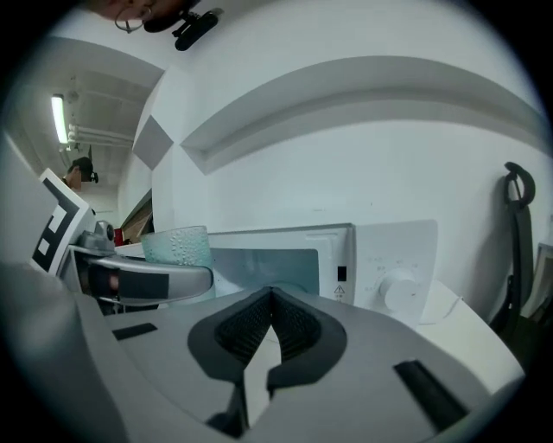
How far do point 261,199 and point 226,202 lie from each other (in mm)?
195

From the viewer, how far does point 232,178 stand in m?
0.574

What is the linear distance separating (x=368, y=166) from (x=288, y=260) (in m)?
0.415

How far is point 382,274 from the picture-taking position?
0.109 m

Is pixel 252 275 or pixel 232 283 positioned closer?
pixel 232 283

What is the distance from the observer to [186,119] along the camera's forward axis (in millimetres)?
484

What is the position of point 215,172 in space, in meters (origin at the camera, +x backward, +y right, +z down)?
(-0.621, -0.318, -0.254)

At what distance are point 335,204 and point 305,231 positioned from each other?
11.36 inches

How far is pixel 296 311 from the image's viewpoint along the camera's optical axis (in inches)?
2.81

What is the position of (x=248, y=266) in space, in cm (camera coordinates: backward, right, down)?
(-48.5, -10.9, 17.6)

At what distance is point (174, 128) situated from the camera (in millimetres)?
476

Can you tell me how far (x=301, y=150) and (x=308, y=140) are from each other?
4.5 cm

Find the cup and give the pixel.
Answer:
(177, 247)

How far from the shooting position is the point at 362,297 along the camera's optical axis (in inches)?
4.73

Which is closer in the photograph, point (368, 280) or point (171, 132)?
point (368, 280)

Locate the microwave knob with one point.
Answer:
[399, 292]

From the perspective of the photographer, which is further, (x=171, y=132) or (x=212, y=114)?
(x=171, y=132)

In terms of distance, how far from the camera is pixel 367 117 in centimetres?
32.4

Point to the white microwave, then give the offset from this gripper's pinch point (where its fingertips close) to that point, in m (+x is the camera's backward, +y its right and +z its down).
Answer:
(380, 260), offset (-0.003, 0.113, -0.013)

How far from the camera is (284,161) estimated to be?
1.524ft
